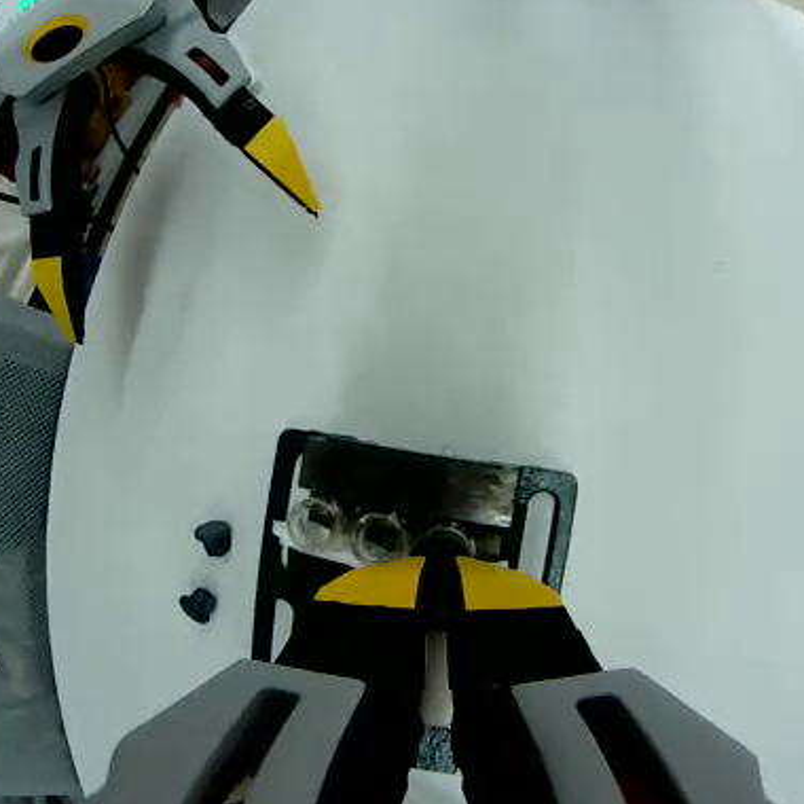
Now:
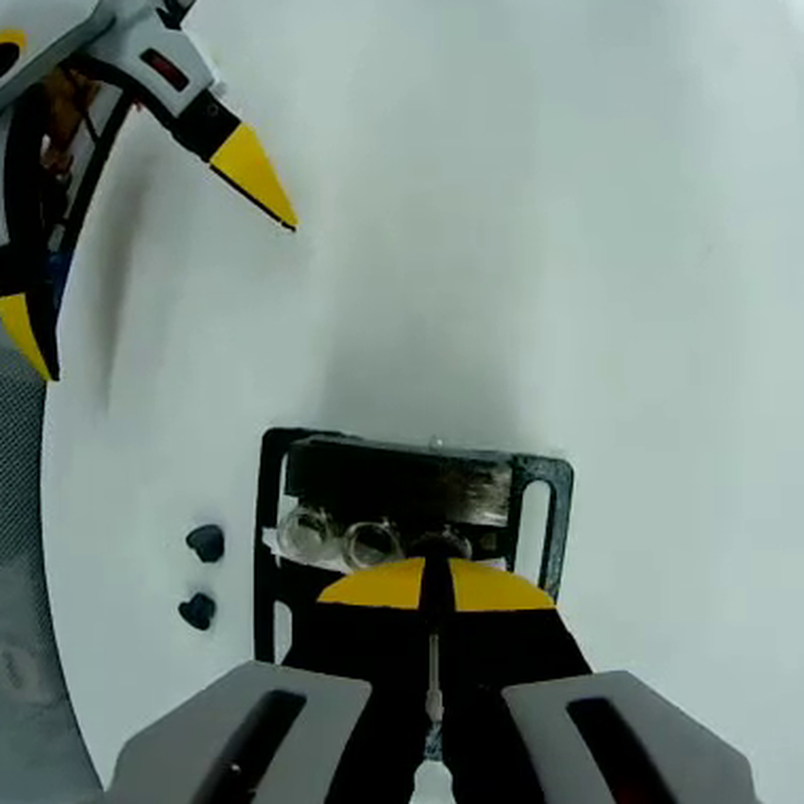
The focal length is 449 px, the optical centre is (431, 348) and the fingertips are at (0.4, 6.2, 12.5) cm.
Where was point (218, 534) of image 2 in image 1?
[226, 530]
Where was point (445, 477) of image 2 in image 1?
[453, 477]
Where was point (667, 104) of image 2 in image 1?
[678, 135]
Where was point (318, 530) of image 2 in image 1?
[327, 524]
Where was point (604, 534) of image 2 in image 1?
[605, 545]
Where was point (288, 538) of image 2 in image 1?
[298, 528]
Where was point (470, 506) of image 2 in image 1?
[476, 506]
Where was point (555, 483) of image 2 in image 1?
[559, 494]
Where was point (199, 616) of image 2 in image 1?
[200, 610]
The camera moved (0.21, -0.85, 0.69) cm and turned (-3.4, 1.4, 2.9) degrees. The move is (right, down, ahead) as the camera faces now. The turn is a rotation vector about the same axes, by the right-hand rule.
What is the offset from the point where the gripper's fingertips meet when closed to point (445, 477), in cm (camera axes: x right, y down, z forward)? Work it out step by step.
Match in image 1: (453, 477)
Lens distortion: small
Corrected for the turn = (453, 477) rotated by (3.4, -1.4, -2.9) degrees = (447, 448)
Parallax in y = 448 - 477 = -29 px
Pixels from centre = 448 - 348 = 100 px
Depth = (focal length × move down - pixels from centre × move ahead) / parallax = (449 × (-0.85) - 100 × 0.69) / (-29) = (-381.65 - 69) / (-29) = -450.65 / (-29) = 15.5 cm
Right of the camera = (x - centre x) × depth / focal length = (445 - 431) × 15.5 / 449 = 0.5 cm
Down from the camera = (y - centre y) × depth / focal length = (477 - 348) × 15.5 / 449 = 4.5 cm
Offset = (right, down, depth) - fingertips = (0.5, 4.5, 15.5) - (0.4, 6.2, 12.5) = (0.1, -1.7, 3.0) cm
Would closing now pinch that exact spot? no
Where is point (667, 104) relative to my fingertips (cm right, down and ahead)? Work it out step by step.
Match in image 1: (678, 135)
Lens distortion: too large to triangulate
Estimated depth ≈ 21.3 cm
Right of the camera ≈ 14.1 cm
Down from the camera ≈ -14.6 cm
Offset = (right, down, depth) - fingertips = (14.1, -14.6, 21.3) - (0.4, 6.2, 12.5) = (13.7, -20.8, 8.8) cm
Would closing now pinch that exact spot? no
